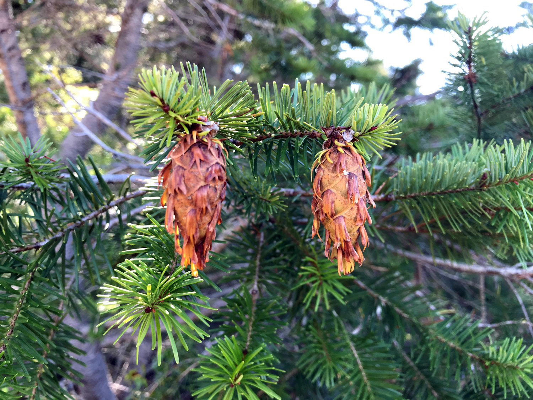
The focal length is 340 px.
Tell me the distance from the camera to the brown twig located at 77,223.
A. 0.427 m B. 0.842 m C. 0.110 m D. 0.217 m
D. 0.217 m

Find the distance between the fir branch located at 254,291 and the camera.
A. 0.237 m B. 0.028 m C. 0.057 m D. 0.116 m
A. 0.237 m

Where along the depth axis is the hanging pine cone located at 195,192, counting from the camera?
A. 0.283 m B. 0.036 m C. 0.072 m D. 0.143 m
D. 0.143 m

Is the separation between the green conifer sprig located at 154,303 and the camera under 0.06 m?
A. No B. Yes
A. No

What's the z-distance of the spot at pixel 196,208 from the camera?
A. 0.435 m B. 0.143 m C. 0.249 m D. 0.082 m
B. 0.143 m

